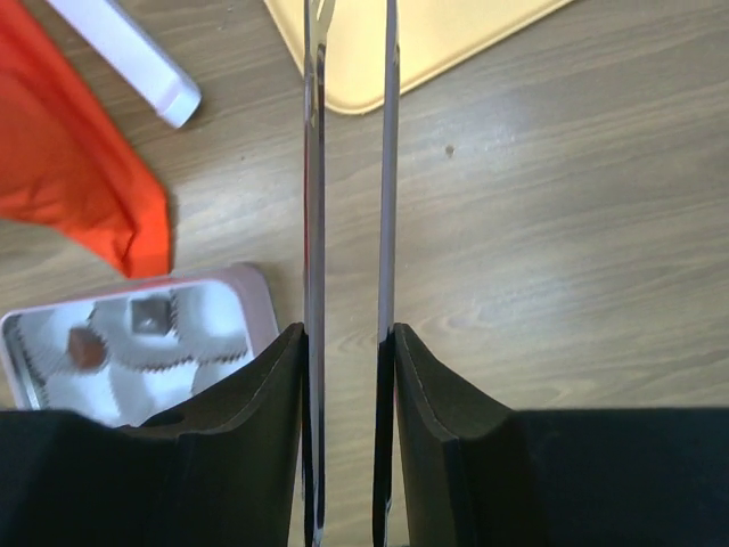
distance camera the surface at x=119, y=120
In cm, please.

around 33.4 centimeters

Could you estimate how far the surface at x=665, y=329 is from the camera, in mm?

around 338 millimeters

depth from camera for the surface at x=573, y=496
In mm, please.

around 30 millimeters

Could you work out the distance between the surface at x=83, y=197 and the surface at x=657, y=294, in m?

around 0.410 meters

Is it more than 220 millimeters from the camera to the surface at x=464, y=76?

yes

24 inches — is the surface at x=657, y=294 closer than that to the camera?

yes

